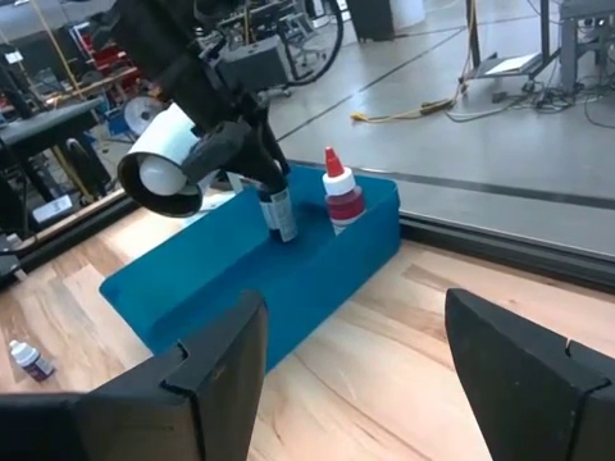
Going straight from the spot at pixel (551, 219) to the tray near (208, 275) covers one thousand six hundred ninety-one millimetres.
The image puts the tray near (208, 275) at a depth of four hundred seventy millimetres.
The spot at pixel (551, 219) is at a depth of one thousand seven hundred fifteen millimetres.
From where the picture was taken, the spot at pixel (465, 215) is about one thousand nine hundred twenty-nine millimetres away.
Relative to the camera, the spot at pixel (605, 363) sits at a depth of sixty-four millimetres.
